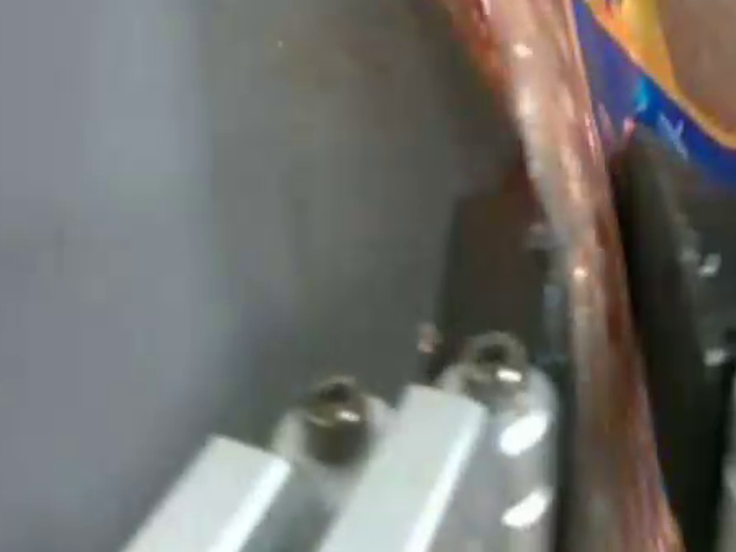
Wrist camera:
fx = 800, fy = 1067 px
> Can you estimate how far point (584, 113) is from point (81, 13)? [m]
0.085 metres
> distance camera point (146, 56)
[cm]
14.2 centimetres
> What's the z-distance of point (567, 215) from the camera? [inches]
4.6 inches
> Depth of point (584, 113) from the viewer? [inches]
4.9 inches
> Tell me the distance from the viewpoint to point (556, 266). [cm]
11.0 centimetres
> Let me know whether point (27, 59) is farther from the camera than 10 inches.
no
